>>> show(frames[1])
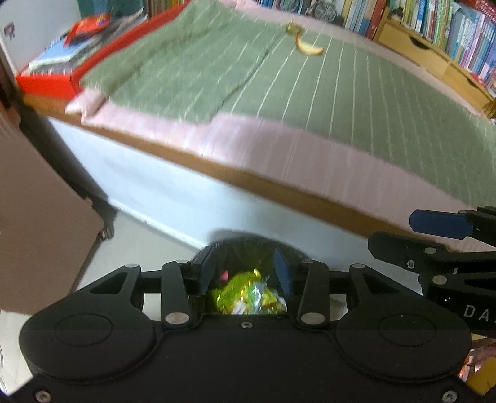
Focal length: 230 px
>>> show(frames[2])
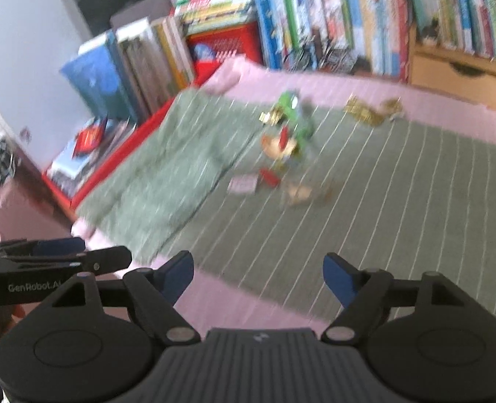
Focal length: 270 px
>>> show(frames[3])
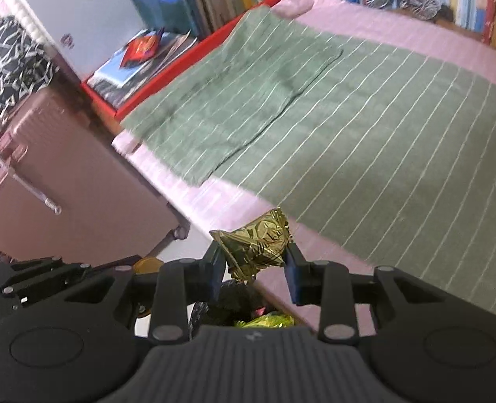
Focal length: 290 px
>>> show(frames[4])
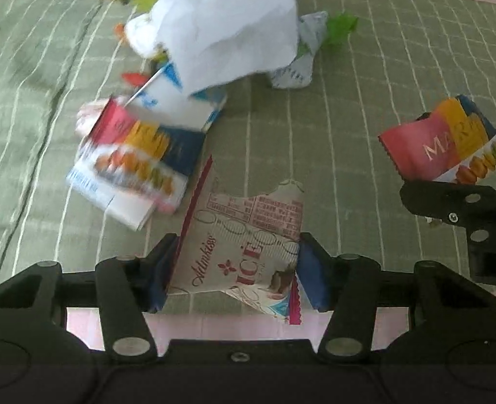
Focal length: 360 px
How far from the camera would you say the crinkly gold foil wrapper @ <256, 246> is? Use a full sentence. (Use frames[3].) The camera is separated from the crinkly gold foil wrapper @ <256, 246> by 0.136 m.
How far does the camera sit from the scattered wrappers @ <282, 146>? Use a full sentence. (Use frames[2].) The scattered wrappers @ <282, 146> lies at roughly 0.431 m from the camera.
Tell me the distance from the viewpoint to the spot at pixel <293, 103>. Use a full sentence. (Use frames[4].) The camera sees the spot at pixel <293, 103> at a depth of 0.266 m.
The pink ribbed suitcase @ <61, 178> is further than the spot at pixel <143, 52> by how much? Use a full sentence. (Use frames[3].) The extra depth of the pink ribbed suitcase @ <61, 178> over the spot at pixel <143, 52> is 0.175 m.
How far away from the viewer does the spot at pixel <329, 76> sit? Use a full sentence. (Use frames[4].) The spot at pixel <329, 76> has a depth from the camera of 0.280 m.
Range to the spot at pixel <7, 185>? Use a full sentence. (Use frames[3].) Relative to the camera, the spot at pixel <7, 185> sits at a depth of 0.568 m.
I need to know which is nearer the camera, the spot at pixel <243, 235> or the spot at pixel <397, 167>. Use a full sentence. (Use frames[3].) Comparing the spot at pixel <243, 235> with the spot at pixel <397, 167>, the nearer to the camera is the spot at pixel <243, 235>.
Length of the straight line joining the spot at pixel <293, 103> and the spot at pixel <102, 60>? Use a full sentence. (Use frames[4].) Measured in 3D, the distance from the spot at pixel <293, 103> to the spot at pixel <102, 60> is 0.166 m.
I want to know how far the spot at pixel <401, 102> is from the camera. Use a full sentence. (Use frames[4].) From the lens, the spot at pixel <401, 102> is about 0.273 m away.
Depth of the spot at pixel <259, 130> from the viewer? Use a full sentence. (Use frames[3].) The spot at pixel <259, 130> has a depth from the camera of 0.403 m.
